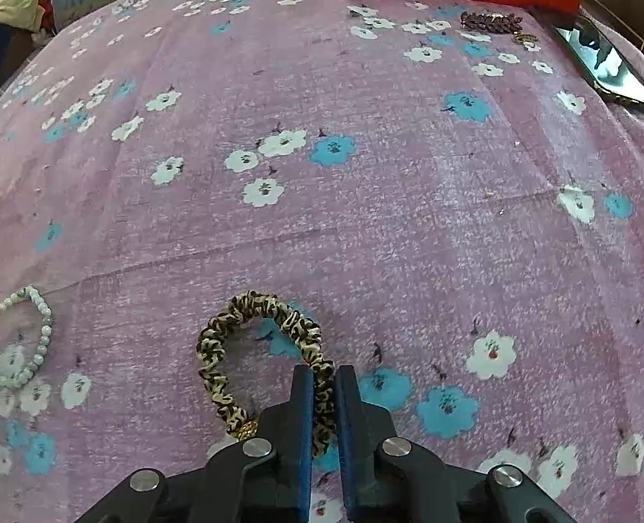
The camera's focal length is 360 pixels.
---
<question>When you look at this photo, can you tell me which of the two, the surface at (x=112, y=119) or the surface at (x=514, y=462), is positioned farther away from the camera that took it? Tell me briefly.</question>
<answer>That's the surface at (x=112, y=119).</answer>
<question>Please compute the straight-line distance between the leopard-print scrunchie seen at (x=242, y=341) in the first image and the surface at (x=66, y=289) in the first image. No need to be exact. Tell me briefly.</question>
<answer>5 inches</answer>
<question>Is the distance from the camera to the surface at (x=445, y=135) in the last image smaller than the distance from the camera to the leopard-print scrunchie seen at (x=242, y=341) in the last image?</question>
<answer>no</answer>
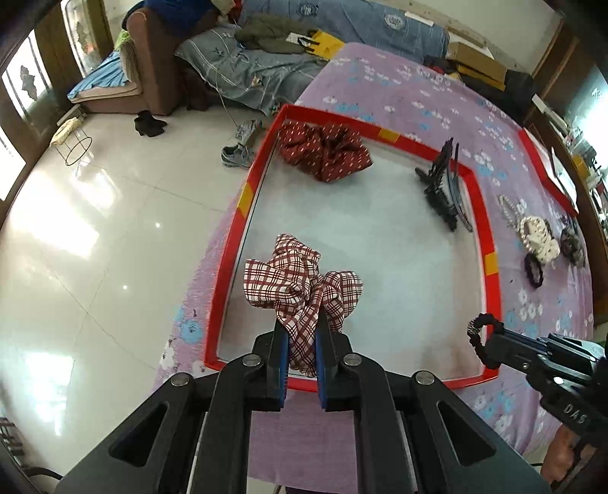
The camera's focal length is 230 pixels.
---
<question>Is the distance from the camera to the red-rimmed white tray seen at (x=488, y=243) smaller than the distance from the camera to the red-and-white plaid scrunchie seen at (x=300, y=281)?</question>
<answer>no</answer>
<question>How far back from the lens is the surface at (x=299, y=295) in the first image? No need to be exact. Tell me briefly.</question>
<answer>I'd estimate 6 inches.</answer>
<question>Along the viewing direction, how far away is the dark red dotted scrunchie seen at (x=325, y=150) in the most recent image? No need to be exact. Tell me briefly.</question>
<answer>I'd estimate 8 inches.</answer>
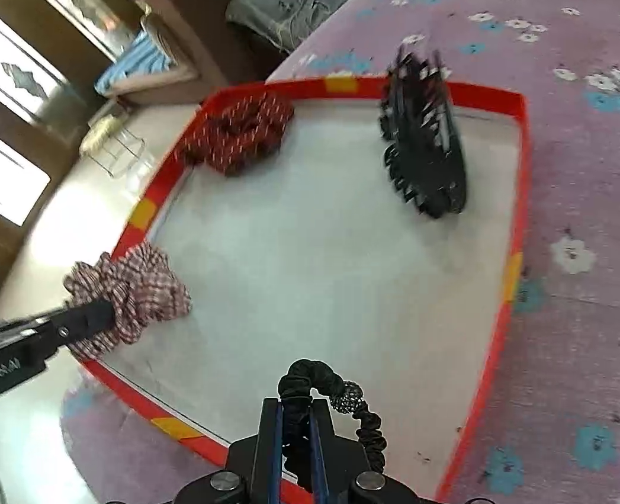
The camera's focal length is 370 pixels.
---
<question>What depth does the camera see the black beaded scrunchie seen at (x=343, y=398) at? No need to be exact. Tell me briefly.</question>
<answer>Its depth is about 5 inches.</answer>
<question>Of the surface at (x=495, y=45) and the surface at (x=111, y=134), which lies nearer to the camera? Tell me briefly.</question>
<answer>Looks like the surface at (x=495, y=45).</answer>
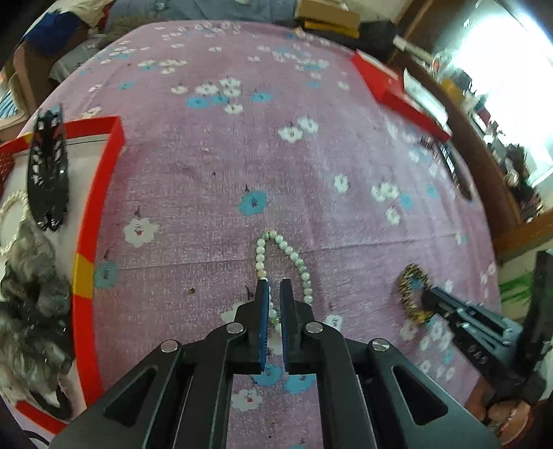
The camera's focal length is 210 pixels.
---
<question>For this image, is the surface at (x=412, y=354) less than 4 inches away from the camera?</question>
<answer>no</answer>
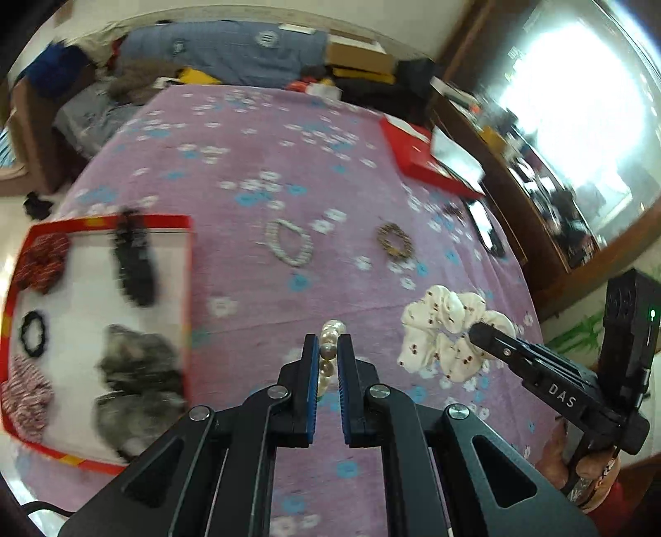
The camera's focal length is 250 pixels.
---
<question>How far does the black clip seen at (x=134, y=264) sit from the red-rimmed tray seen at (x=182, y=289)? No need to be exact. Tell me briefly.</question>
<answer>Close to 2 inches.</answer>
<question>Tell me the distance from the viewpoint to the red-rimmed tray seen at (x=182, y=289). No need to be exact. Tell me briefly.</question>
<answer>9 inches, roughly.</answer>
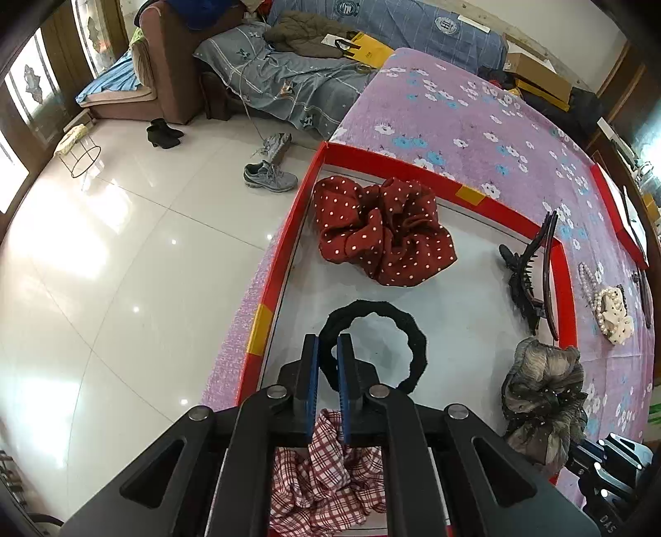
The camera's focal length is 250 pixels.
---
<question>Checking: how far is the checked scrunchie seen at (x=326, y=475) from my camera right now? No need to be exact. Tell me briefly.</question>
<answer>Roughly 4 inches.</answer>
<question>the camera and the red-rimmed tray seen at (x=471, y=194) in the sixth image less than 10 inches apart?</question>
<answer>yes</answer>
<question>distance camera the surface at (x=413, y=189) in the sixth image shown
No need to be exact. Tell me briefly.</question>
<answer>Somewhere near 6 inches.</answer>
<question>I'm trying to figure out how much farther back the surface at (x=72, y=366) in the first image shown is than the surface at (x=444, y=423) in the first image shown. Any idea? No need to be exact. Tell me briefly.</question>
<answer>Around 1 inch, I think.</answer>
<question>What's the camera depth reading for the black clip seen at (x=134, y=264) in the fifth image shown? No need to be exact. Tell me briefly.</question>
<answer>About 8 inches.</answer>
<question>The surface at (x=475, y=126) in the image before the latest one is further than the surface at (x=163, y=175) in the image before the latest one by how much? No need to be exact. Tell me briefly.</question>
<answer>17 inches behind.</answer>
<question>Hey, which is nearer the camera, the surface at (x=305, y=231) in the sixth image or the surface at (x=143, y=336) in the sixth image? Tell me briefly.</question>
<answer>The surface at (x=305, y=231) in the sixth image, it seems.</answer>
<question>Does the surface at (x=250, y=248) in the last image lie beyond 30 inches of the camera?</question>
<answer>yes</answer>
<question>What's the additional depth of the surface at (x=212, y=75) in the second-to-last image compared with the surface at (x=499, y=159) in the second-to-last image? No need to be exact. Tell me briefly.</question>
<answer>Estimated 15 inches.</answer>
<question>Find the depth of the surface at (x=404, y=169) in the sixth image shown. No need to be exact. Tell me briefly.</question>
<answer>7 inches from the camera.</answer>
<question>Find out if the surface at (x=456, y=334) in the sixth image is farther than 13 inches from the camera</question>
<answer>no</answer>
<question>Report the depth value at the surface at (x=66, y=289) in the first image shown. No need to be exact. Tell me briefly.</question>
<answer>It's about 7 inches away.</answer>
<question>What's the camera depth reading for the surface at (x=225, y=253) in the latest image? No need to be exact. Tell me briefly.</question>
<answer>39 inches from the camera.</answer>
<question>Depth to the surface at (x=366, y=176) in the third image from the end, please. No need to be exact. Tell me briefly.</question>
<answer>Depth: 8 inches.</answer>
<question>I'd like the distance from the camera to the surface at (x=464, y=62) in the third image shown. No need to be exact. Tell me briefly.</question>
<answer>Approximately 11 inches.</answer>
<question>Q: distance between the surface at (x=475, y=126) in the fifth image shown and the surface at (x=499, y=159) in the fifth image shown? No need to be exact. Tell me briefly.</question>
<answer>Around 9 inches, point to point.</answer>
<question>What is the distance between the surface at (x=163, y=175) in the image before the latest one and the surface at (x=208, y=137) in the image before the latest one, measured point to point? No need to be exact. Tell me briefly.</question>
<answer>Estimated: 5 inches.</answer>
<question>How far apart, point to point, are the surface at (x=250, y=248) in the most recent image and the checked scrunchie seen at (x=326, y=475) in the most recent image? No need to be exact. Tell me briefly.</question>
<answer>It's about 39 inches.</answer>
